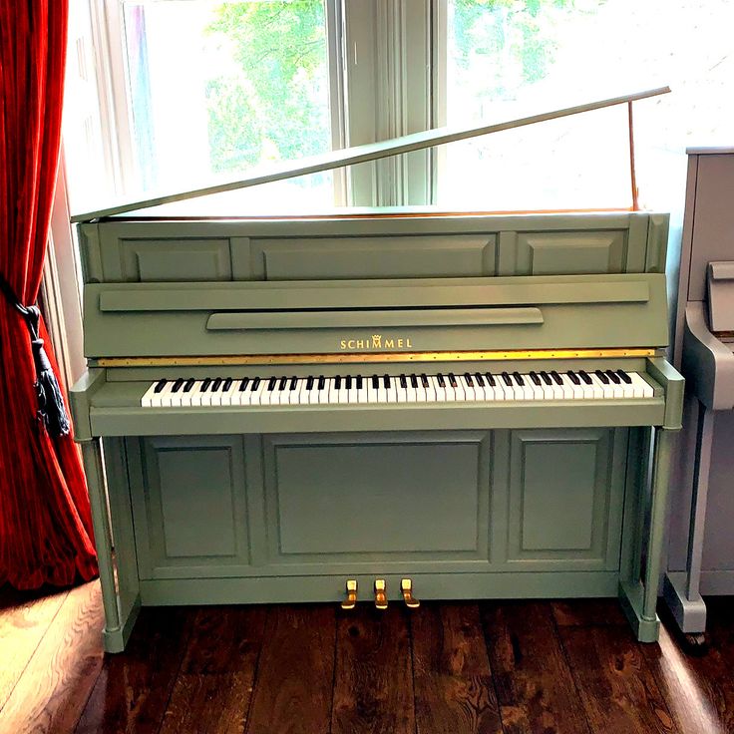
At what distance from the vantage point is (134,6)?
294 centimetres

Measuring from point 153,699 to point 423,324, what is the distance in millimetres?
1261

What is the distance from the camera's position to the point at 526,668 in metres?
2.40

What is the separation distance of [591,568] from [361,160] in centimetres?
145

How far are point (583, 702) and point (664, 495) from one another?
1.97 feet

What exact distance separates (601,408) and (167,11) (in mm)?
2010

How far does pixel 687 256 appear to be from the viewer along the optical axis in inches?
94.5

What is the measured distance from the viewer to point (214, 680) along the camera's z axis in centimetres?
238

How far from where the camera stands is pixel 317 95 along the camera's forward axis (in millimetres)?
3016

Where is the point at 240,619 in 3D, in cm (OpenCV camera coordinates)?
(-39, 79, 265)

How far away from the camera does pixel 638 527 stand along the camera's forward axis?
261cm

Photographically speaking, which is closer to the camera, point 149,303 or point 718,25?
point 149,303

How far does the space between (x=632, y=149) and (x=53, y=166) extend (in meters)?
1.73

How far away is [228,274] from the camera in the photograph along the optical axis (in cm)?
242

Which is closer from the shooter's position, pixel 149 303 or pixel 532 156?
pixel 149 303

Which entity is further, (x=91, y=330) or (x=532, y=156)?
(x=532, y=156)

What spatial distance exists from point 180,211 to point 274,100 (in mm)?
616

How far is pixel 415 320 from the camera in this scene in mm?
2359

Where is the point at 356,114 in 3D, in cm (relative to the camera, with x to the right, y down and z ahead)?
(-4, -87, 293)

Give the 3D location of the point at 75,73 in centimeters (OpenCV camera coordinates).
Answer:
(-98, -98, 284)

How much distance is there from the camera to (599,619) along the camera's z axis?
8.59ft
